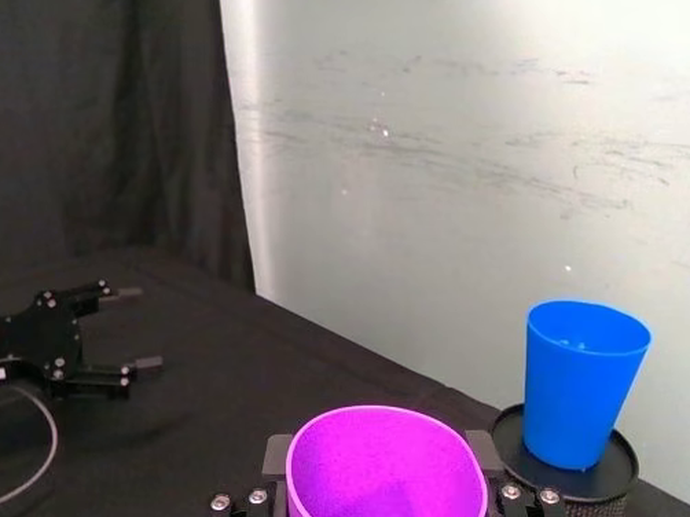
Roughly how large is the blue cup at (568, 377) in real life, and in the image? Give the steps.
Actual size ≈ 9.5 cm
Opposite edges: (535, 455), (599, 306)
Size in the image = √((599 - 535)² + (455 - 306)²) = 162 px
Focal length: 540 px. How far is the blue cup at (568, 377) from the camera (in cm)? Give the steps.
Distance = focal length × actual size / size in the image = 540 × 9.5 / 162 = 31.7 cm
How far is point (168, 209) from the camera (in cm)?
101.2
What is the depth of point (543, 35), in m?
0.665
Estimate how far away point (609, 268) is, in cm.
69.4
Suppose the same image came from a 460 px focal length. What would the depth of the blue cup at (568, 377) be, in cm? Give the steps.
Distance = focal length × actual size / size in the image = 460 × 9.5 / 162 = 27.0 cm
